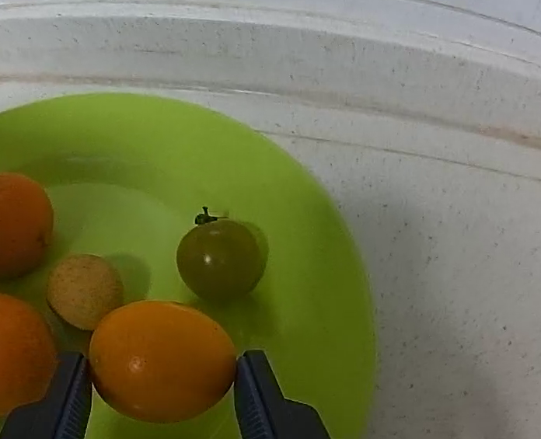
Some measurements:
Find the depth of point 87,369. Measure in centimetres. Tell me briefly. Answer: 10.7 cm, roughly.
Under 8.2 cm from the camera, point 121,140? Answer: no
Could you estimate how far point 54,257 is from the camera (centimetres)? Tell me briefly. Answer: 17.2 cm.
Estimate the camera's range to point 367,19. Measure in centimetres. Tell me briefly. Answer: 22.2 cm from the camera.
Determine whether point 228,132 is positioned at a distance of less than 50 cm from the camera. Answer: yes
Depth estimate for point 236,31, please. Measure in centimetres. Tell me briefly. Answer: 22.4 cm, roughly.
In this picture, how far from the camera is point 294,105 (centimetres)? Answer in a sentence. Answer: It's about 24.9 cm away.
